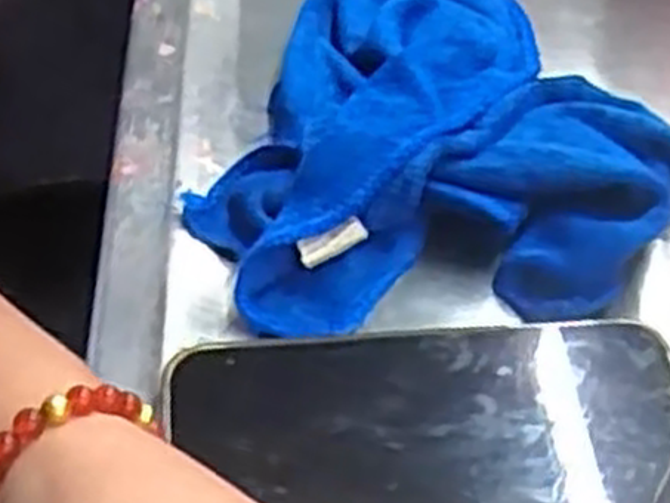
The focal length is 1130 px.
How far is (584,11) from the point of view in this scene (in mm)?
515

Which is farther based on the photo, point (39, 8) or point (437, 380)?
point (39, 8)

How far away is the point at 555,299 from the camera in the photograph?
0.373m

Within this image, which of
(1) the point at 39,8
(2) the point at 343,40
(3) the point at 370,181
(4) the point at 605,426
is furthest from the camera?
(1) the point at 39,8

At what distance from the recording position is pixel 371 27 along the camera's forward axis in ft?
1.522

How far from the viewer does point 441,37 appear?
1.406ft

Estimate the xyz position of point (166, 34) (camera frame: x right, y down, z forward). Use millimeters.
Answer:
(-71, -91, 489)

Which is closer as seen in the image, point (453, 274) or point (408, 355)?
point (408, 355)

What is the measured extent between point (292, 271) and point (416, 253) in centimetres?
4.6

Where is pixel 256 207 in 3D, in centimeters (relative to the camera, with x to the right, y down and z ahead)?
(-2.7, -1.5, 40.1)

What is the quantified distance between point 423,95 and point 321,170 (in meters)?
0.049

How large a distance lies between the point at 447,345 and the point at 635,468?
0.228 feet

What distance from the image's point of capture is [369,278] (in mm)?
389

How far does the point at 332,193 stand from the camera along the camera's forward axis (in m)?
0.381

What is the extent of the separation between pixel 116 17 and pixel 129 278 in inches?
48.66

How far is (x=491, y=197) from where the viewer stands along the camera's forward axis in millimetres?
383

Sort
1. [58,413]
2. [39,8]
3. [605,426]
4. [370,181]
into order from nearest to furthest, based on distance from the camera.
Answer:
[58,413], [605,426], [370,181], [39,8]

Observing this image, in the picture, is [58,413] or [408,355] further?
[408,355]

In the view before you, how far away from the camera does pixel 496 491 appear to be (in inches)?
12.59

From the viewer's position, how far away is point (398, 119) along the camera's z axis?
1.288 ft

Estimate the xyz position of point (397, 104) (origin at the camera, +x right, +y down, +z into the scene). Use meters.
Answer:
(0.022, -0.052, 0.400)

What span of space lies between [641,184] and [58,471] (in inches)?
8.74

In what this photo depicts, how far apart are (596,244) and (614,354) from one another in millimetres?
41
